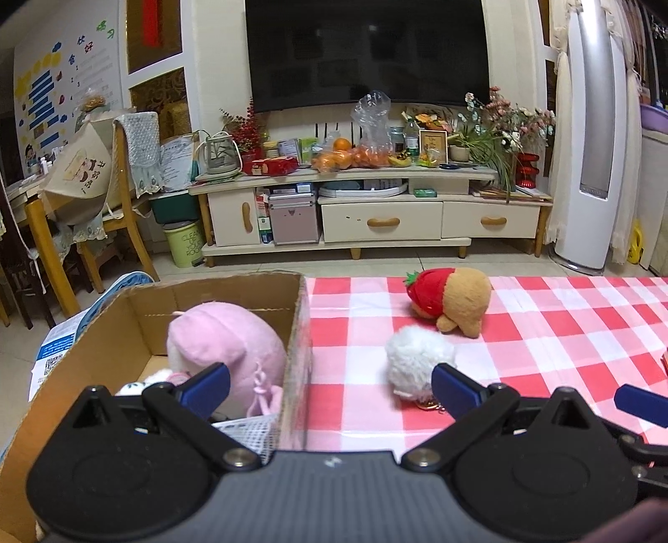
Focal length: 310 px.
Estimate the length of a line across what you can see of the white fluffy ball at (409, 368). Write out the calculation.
Physical span ≈ 6.3 cm
Endpoints: (392, 391), (438, 333)
Span in pixels = √((438 − 392)² + (391 − 333)²) = 74 px
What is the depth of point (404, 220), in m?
1.260
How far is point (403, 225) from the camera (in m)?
1.274
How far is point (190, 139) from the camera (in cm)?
133.1
